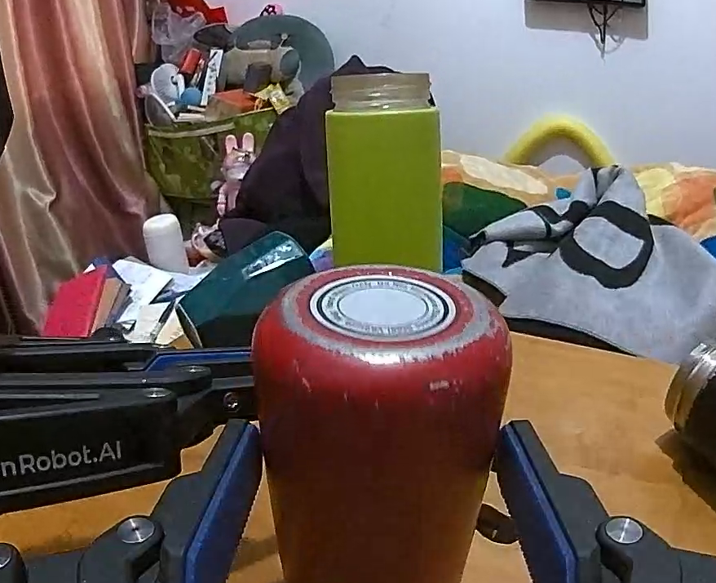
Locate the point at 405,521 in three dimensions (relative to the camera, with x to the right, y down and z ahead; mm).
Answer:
(11, 53, 107)

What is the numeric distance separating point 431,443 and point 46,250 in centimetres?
184.9

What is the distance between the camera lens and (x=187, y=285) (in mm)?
948

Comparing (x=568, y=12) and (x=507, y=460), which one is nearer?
(x=507, y=460)

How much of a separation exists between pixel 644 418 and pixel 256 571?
22.9cm

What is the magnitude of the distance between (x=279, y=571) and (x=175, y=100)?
2.02m

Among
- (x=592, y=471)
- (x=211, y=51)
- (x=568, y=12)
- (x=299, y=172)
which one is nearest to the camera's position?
(x=592, y=471)

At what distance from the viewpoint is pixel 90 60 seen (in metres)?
1.54

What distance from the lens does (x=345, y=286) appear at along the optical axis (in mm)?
125

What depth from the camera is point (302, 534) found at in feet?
0.39

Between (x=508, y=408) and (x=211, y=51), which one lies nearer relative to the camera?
(x=508, y=408)

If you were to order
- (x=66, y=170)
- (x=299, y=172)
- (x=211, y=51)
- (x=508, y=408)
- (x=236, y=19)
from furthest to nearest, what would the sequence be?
(x=236, y=19) → (x=211, y=51) → (x=66, y=170) → (x=299, y=172) → (x=508, y=408)

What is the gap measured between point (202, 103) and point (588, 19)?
4.713 feet

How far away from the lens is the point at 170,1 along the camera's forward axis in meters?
1.89

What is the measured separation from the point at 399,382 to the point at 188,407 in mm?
53

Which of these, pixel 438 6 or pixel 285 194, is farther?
pixel 438 6

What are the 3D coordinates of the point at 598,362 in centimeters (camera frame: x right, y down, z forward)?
(16.5, 4.8, 31.8)

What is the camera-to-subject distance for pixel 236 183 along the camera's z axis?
1227mm

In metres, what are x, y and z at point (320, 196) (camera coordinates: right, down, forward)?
(-0.076, -0.191, 1.000)

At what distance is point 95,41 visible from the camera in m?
1.55

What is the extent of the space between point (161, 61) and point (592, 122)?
1779mm

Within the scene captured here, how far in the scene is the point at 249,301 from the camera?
12.99 inches

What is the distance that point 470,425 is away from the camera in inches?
3.99
